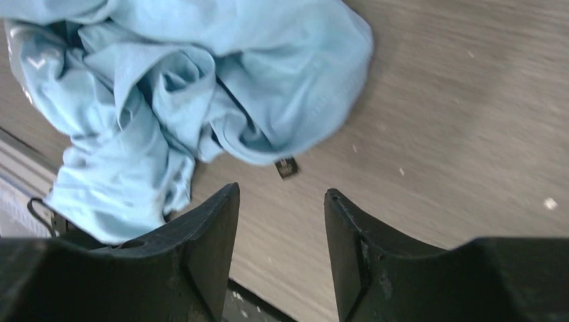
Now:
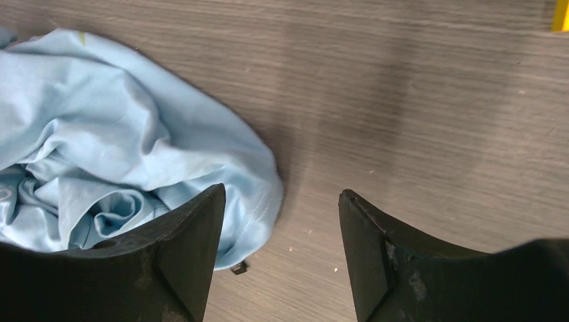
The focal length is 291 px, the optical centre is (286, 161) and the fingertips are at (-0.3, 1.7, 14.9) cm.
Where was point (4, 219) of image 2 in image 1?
[51, 75]
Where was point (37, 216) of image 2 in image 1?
[86, 80]
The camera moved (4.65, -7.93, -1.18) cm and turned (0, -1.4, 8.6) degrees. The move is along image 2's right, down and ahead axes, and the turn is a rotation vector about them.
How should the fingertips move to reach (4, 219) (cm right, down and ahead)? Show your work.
In image 1: (51, 75)
Lens distortion: small
Without the rotation = (51, 75) rotated by (0, 1.4, -8.6) degrees = (53, 112)
Shift in y = 112 - 219 = -107 px
Pixels from centre = 112 - 161 = -49 px
Depth = (focal length * move down - pixels from centre * move ahead) / shift = (291 * (-7.93) - (-49) * (-1.18)) / (-107) = (-2307.63 - 57.82) / (-107) = -2365.45 / (-107) = 22.1 cm
Right of the camera ≈ -21.6 cm
Down from the camera ≈ 4.4 cm
From the fingertips = (right, down, depth) - fingertips = (-21.6, 4.4, 22.1) - (-0.3, 1.7, 14.9) = (-21.3, 2.7, 7.2) cm
Between the fingers? no
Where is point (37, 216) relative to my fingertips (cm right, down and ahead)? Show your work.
In image 1: (86, 80)
Lens distortion: small
Without the rotation = (86, 80) rotated by (0, 1.4, -8.6) degrees = (87, 111)
Shift in y = 111 - 216 = -105 px
Pixels from centre = 111 - 161 = -50 px
Depth = (focal length * move down - pixels from centre * move ahead) / shift = (291 * (-7.93) - (-50) * (-1.18)) / (-105) = (-2307.63 - 59) / (-105) = -2366.63 / (-105) = 22.5 cm
Right of the camera ≈ -19.5 cm
Down from the camera ≈ 4.3 cm
From the fingertips = (right, down, depth) - fingertips = (-19.5, 4.3, 22.5) - (-0.3, 1.7, 14.9) = (-19.2, 2.6, 7.6) cm
Between the fingers? no
